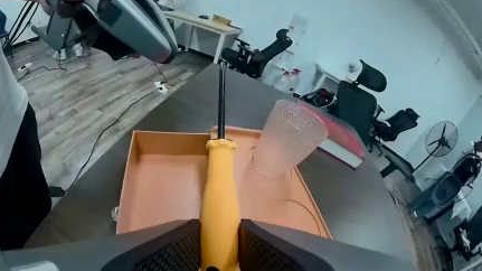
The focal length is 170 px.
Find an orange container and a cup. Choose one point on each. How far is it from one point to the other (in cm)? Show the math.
Orange container: pixel (167, 169), depth ≈ 27.3 cm
Cup: pixel (293, 131), depth ≈ 18.1 cm
Difference in the image plane ≈ 18.3 cm
Depth difference = 27.3 - 18.1 = 9.2 cm
Straight-line distance = √(difference in the image plane² + depth difference²) = √(18.3² + 9.2²) = 20.5 cm
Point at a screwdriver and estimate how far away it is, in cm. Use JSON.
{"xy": [220, 207], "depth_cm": 10.1}
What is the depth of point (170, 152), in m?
0.292
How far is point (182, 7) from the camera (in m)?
2.593
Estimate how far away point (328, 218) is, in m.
0.298
